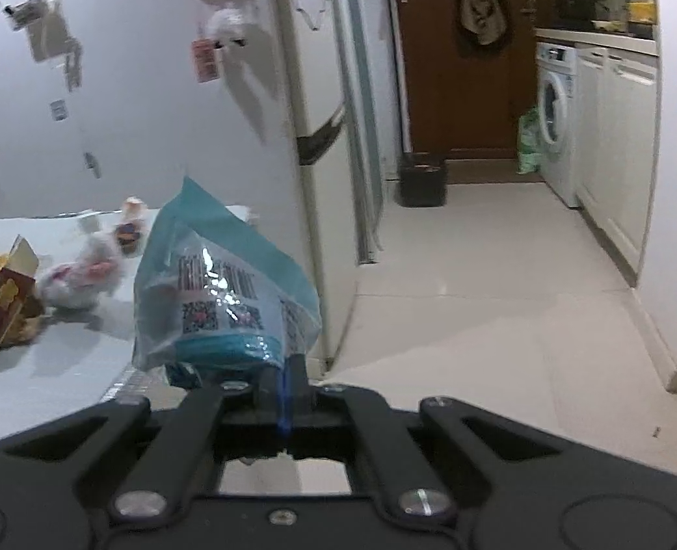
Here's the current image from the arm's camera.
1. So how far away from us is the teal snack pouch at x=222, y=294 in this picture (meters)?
0.139 m
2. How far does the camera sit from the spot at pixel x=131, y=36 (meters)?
1.004 m
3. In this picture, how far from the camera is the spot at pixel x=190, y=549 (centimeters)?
4.8 cm
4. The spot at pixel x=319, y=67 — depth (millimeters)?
1203 mm
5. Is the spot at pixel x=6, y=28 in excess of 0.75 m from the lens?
yes
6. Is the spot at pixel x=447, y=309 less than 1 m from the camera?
no
